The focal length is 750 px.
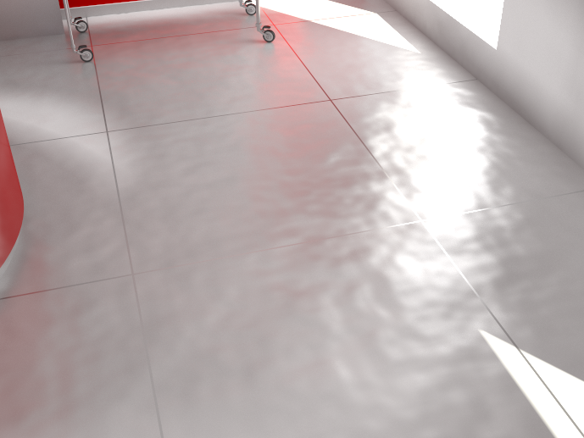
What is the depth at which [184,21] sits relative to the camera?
6.39 meters

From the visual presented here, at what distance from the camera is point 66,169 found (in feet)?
14.5

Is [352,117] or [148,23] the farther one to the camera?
[148,23]

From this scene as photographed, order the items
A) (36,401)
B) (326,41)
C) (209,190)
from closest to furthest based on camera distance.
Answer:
1. (36,401)
2. (209,190)
3. (326,41)

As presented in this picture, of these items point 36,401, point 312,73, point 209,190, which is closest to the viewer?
point 36,401

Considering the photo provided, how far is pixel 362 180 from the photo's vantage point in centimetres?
426

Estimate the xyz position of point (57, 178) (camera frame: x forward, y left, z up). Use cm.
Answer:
(434, 135, 23)

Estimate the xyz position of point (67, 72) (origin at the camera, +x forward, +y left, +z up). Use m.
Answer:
(5.56, 1.66, 1.08)

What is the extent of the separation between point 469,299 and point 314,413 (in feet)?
3.18

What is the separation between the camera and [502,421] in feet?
9.35

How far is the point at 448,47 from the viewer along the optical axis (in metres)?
5.70

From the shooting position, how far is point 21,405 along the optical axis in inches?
116

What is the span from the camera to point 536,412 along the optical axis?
2885mm

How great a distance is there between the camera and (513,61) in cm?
486

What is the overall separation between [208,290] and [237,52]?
112 inches

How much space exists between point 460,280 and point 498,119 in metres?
1.70

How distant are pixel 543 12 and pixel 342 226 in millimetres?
1846

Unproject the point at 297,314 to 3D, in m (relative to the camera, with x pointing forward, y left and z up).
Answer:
(3.36, -0.03, -0.43)

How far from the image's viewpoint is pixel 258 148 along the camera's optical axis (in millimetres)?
4584

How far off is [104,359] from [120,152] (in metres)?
1.76

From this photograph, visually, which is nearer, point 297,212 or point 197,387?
point 197,387

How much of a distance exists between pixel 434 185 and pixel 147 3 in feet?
11.8
